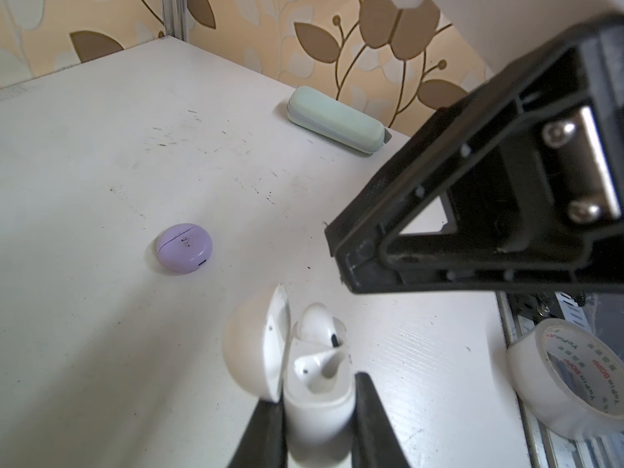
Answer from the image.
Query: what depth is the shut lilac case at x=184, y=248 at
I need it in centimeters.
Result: It's about 26.9 centimeters away.
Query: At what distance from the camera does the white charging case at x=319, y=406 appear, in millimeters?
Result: Maybe 72 millimeters.
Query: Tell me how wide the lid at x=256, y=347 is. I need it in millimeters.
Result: 20 millimeters, roughly.
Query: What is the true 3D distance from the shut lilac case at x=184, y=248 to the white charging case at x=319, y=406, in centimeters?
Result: Looks like 23.7 centimeters.
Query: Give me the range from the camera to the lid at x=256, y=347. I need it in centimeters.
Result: Roughly 8.0 centimeters.
